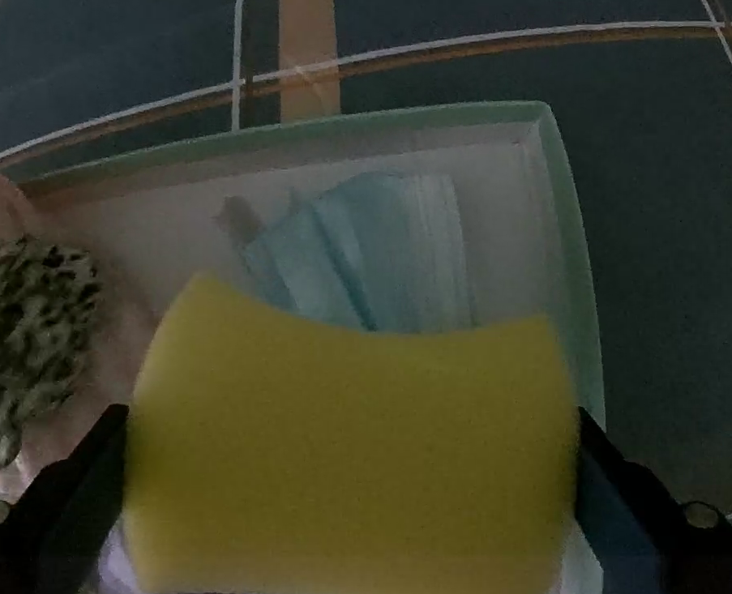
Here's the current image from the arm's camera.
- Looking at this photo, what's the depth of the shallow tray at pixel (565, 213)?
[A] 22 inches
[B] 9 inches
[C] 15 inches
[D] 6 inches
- D
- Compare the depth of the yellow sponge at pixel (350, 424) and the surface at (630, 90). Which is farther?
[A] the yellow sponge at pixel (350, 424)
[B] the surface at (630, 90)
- B
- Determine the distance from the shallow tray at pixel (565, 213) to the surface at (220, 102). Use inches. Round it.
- 6 inches
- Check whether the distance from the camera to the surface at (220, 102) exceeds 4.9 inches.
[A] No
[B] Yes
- B
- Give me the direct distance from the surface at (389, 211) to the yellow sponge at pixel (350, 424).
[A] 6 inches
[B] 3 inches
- B
